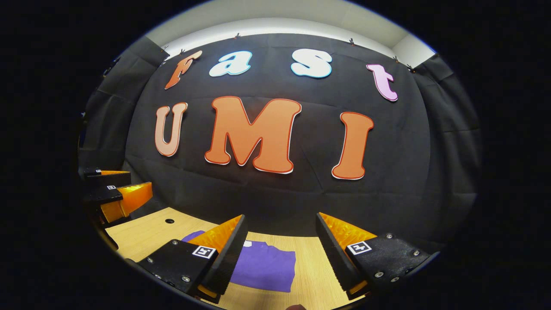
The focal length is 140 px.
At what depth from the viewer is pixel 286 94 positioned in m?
0.459

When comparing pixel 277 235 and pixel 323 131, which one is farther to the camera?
pixel 277 235

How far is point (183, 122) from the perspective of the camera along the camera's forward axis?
0.507 m

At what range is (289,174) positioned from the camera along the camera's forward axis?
0.504 meters

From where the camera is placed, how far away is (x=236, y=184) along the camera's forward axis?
531 millimetres

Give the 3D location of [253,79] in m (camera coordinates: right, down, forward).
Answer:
(-0.093, -0.356, 0.461)

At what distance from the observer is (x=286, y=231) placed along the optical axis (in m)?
0.581

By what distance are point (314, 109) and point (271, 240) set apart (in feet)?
2.170

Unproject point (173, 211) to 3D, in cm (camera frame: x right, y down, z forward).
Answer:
(-62.6, 36.1, 60.8)

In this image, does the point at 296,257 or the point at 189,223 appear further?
the point at 189,223

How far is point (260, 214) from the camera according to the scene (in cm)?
56.1

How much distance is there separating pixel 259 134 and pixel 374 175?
0.512 m

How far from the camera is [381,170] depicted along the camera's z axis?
1.583 ft

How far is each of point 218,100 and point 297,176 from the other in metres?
0.459

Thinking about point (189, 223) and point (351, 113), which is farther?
point (189, 223)

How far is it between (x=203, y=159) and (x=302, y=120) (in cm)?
42.9

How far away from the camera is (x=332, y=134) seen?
18.54 inches

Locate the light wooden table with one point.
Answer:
(310,275)
